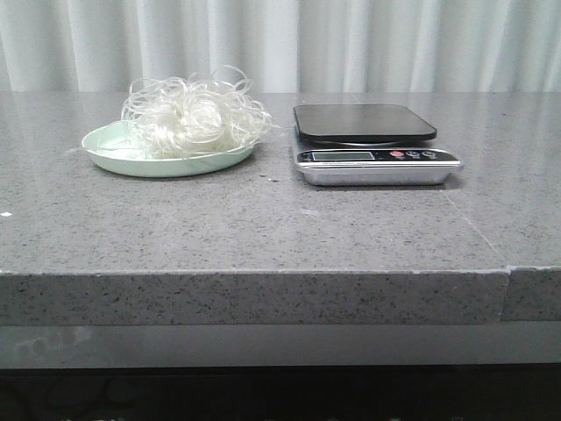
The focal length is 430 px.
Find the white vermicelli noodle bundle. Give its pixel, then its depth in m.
(213, 111), 0.396 m
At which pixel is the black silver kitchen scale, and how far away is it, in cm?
(339, 145), 42.0 cm
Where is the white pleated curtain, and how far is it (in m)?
(46, 46), 0.860 m
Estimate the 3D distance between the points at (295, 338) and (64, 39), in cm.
87.4
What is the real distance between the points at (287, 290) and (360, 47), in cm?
67.7
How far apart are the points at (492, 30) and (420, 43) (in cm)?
13.7
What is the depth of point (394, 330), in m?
0.298
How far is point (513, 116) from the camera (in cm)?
92.1
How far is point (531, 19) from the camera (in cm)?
85.9
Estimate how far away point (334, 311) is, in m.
0.268
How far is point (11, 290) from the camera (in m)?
0.261
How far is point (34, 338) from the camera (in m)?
0.296
